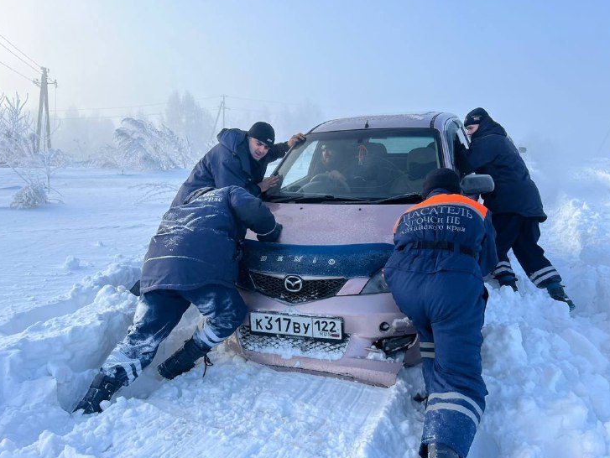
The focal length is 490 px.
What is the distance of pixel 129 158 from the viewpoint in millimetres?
24122

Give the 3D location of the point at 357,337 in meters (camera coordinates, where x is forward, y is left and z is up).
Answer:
(2.86, -0.31, -0.64)

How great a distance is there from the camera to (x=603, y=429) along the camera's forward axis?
7.62ft

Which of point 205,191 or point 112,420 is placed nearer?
point 112,420

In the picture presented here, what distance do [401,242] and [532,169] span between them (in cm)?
1848

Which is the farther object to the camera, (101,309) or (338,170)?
(338,170)

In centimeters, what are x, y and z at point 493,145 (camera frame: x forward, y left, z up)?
(454, -176, 78)

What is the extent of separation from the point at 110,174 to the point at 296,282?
18.6 meters

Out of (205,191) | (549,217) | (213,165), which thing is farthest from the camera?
(549,217)

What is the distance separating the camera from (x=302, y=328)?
9.62ft

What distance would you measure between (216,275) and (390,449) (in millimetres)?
1362

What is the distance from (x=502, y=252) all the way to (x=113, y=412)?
3662mm

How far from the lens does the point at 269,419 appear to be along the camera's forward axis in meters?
2.63

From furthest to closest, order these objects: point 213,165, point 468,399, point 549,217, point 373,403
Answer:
point 549,217
point 213,165
point 373,403
point 468,399

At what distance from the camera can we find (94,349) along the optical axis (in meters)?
3.20

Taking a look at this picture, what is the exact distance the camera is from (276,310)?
300cm

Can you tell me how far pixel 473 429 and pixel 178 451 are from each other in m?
1.41

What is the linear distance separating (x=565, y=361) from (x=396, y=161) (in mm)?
2084

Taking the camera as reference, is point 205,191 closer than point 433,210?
No

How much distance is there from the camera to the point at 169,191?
11262 millimetres

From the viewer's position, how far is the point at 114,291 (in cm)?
402

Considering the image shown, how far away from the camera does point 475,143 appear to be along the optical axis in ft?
15.2

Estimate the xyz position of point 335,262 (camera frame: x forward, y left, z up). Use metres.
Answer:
(2.98, -0.18, -0.20)
